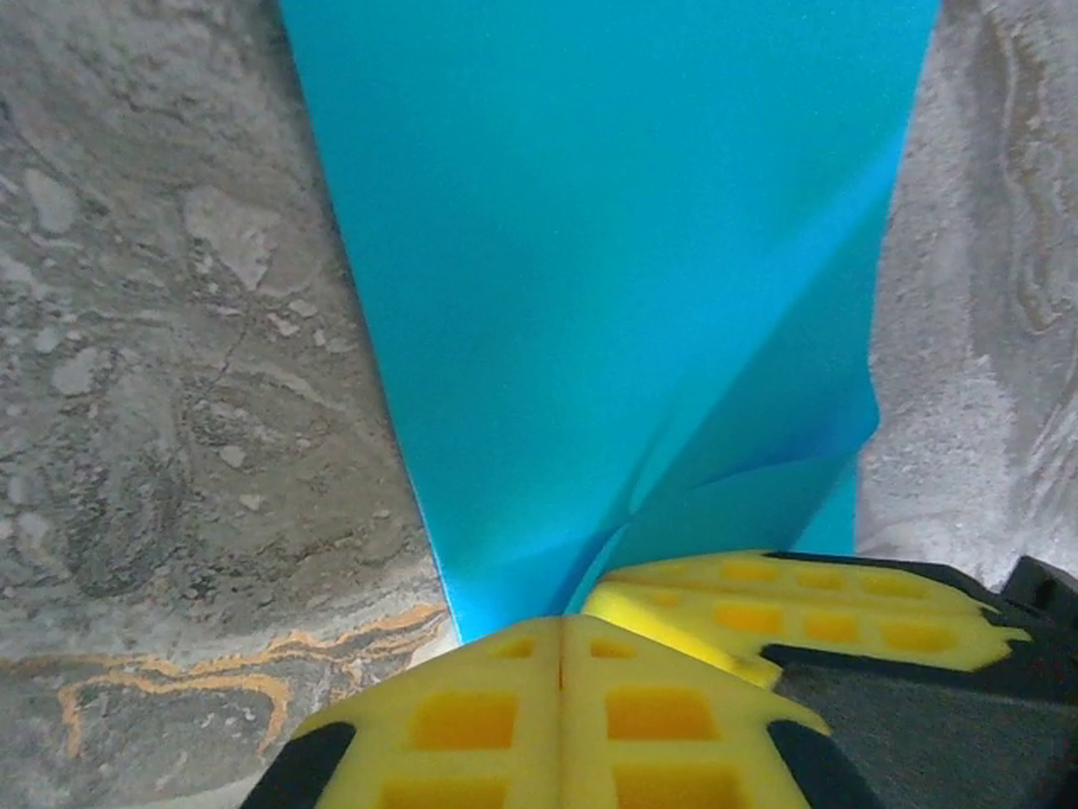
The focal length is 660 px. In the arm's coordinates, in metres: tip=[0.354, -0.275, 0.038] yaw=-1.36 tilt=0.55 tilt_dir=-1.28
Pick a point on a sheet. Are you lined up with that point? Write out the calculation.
Sheet: at (624, 253)
Going straight down, the gripper lands at: (495, 580)
Offset right in the image: about 0.022 m
Offset up in the image: about 0.051 m
Image right, in the arm's axes = (cos(yaw), sin(yaw)) = (cos(-1.36), sin(-1.36)) = (0.209, -0.978)
Image up, in the arm's axes = (-sin(yaw), cos(yaw)) = (0.978, 0.209)
Move = offset right * image right + offset up * image up = 0.022 * (0.209, -0.978) + 0.051 * (0.978, 0.209) = (0.054, -0.011) m
Goal = tip + move = (0.354, -0.275) + (0.054, -0.011) = (0.408, -0.286) m
Distance to move = sqrt(0.054^2 + (-0.011)^2) = 0.055 m
Lined up (within 0.02 m)? 0.055 >= 0.02, so no
